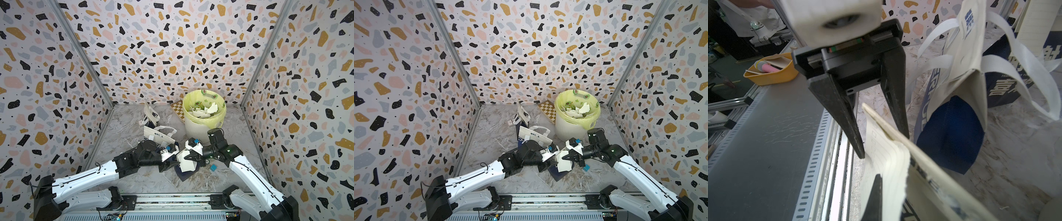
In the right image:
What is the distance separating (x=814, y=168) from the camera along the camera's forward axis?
1.102ft

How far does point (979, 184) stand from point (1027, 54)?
0.236 m

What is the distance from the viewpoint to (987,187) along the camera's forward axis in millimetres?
254

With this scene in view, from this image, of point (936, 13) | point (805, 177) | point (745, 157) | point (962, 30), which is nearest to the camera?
point (962, 30)

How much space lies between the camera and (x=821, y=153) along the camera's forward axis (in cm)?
35.9

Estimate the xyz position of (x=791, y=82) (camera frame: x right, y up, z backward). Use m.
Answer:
(-0.437, 0.121, -0.596)

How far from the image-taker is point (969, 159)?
0.664ft

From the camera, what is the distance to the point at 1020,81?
4.69 inches

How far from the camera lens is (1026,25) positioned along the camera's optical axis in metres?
0.217

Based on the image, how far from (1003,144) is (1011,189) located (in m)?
0.091

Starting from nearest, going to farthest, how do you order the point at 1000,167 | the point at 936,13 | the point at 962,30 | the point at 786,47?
the point at 962,30 < the point at 1000,167 < the point at 936,13 < the point at 786,47

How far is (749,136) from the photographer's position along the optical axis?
0.441m

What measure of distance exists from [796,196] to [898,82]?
0.365 meters

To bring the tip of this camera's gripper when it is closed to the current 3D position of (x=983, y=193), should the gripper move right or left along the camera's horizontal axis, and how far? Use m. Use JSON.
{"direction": "right", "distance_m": 0.203}

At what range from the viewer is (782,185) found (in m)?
0.322

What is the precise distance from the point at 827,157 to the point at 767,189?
0.528 feet

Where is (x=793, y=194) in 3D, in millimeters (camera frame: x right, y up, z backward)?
(-220, -196, -306)

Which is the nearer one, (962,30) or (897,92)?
(897,92)

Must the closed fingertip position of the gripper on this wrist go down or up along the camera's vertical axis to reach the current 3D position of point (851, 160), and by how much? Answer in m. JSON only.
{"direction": "down", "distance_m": 0.077}

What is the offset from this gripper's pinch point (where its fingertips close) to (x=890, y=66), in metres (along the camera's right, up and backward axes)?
(0.007, 0.088, -0.022)

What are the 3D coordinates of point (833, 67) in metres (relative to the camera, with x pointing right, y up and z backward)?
(-0.042, 0.034, -0.106)

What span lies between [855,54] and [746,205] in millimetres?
459

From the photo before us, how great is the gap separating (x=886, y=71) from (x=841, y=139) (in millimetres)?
312

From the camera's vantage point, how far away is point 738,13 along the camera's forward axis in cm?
85.8

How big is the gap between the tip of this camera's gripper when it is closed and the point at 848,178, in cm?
25.6

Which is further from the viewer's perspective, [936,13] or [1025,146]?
[936,13]

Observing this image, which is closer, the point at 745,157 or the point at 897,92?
the point at 897,92
